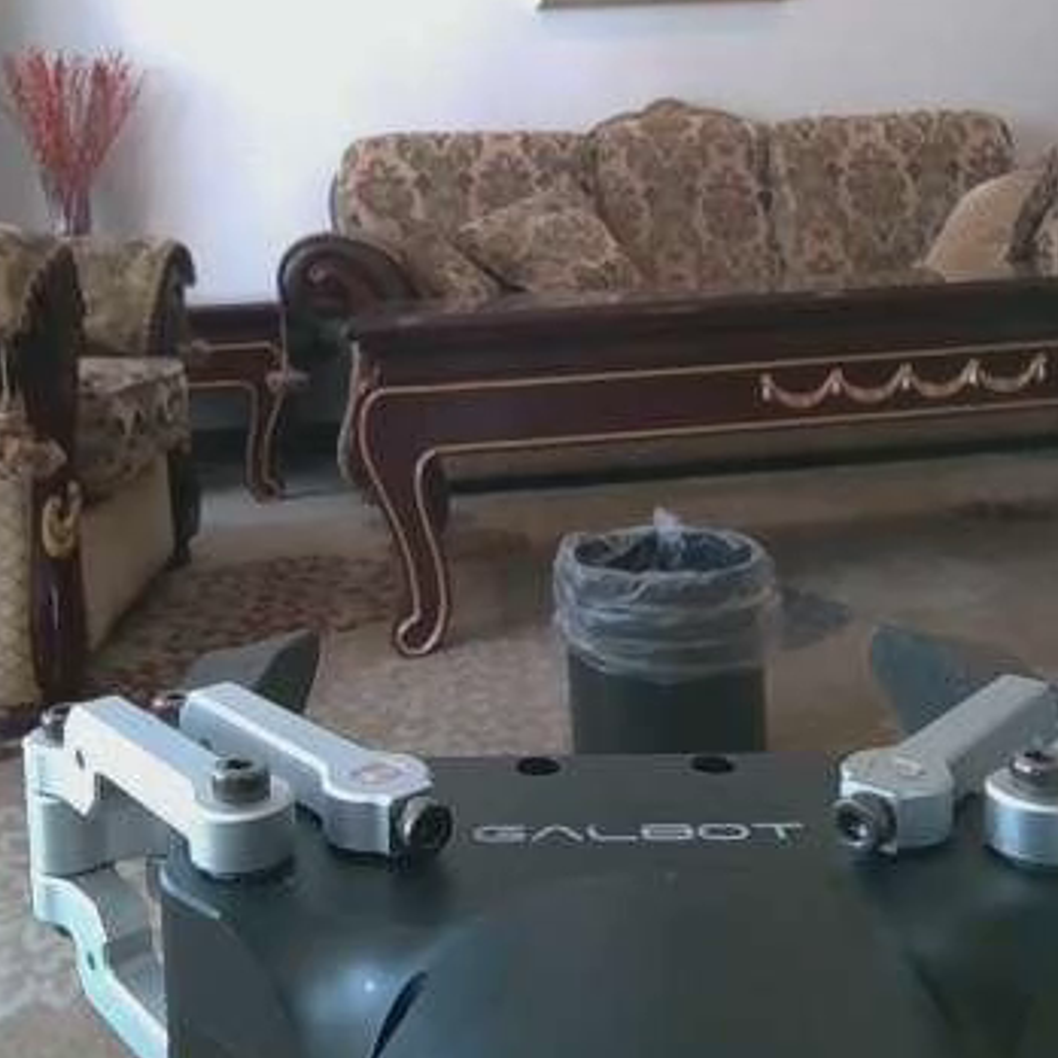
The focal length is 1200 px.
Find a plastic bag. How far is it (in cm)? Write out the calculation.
Location: (664, 603)
Endpoints: (554, 597), (776, 597)
Apparent span = 776 - 554 = 222 px
Actual span ≈ 23.1 cm
Depth = focal length * actual span / apparent span = 1200 * 23.1 / 222 = 124.9 cm
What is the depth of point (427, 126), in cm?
375.4
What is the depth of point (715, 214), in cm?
353.8
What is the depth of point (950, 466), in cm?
290.4
